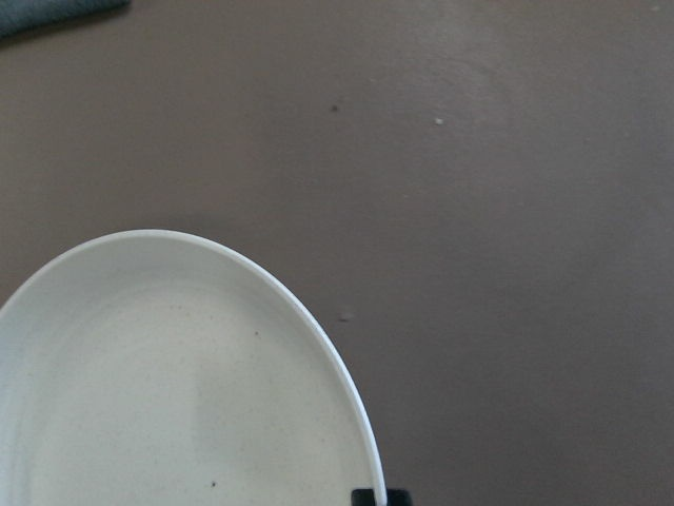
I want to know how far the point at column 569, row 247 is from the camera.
Roughly 0.19 m
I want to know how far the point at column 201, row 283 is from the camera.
Roughly 0.20 m
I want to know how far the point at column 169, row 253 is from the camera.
Roughly 0.20 m
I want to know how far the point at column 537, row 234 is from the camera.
Roughly 0.19 m
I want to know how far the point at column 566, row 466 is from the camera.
Roughly 0.18 m
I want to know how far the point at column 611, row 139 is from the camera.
Roughly 0.19 m
